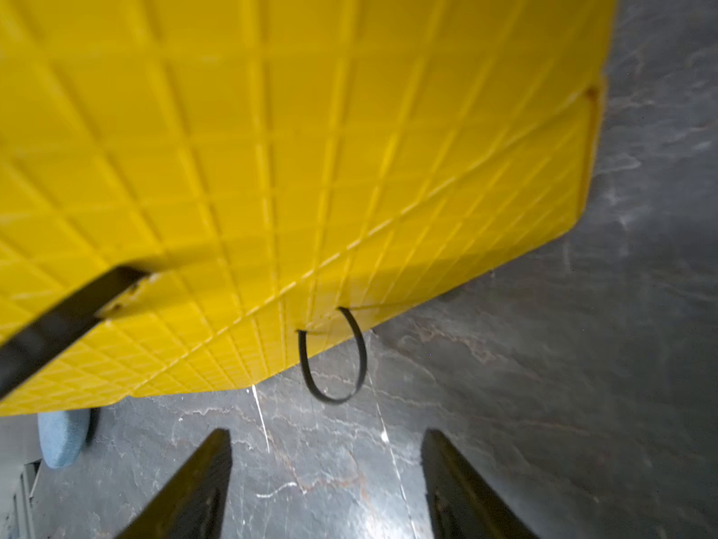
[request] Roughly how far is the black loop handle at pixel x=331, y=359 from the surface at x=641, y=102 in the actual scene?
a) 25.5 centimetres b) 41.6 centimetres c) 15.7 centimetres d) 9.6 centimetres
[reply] c
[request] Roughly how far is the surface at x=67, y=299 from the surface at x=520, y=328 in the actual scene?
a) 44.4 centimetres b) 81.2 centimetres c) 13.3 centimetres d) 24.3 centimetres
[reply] c
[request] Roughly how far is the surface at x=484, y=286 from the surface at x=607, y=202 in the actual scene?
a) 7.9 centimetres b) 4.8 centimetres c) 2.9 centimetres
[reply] b
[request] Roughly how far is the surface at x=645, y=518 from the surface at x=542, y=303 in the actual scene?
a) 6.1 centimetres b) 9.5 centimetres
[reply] a
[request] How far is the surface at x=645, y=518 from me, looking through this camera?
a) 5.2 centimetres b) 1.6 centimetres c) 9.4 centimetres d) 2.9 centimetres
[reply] c
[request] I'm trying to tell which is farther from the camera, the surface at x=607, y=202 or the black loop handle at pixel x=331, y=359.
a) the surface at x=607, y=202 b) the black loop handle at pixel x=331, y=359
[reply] b
